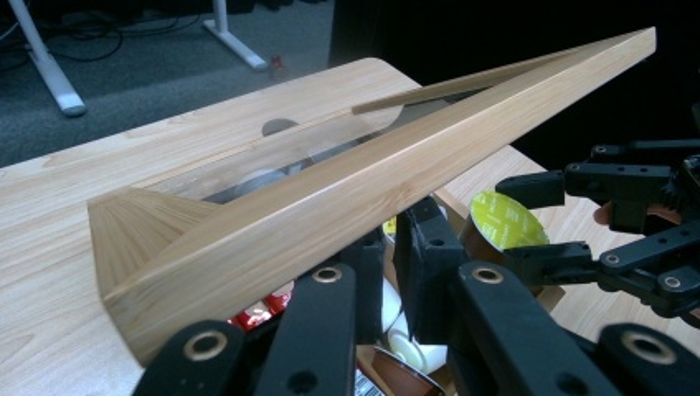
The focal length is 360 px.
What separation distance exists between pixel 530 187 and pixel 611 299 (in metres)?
0.220

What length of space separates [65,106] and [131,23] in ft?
2.567

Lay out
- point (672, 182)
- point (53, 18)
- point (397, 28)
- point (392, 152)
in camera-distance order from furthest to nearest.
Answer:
point (53, 18) → point (397, 28) → point (672, 182) → point (392, 152)

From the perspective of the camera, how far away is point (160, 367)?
0.052m

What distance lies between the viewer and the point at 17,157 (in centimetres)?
114.3

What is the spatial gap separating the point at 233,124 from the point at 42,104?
1.378m

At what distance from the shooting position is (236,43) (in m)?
1.780

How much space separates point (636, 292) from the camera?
0.160 m

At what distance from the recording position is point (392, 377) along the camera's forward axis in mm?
215

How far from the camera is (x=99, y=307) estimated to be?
260mm

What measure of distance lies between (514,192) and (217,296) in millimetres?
211

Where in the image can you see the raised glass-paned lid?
(347,190)

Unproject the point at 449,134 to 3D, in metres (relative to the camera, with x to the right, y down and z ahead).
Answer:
(0.026, -0.016, 0.092)

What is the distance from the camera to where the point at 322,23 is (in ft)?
7.288

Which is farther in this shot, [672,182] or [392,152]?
[672,182]

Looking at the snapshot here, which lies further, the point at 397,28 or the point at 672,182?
the point at 397,28

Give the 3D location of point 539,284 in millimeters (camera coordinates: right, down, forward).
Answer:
(99, 46, 185)

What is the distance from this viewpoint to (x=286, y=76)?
1.738m
